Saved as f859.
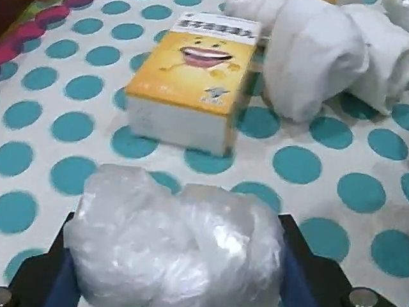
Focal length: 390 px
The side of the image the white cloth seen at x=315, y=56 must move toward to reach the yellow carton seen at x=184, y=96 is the left.
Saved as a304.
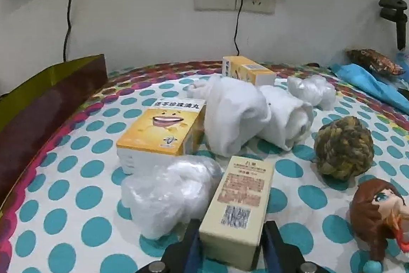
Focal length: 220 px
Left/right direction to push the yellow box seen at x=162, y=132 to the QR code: right.
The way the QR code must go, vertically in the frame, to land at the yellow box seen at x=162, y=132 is up.
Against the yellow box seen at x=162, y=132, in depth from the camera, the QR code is closer.
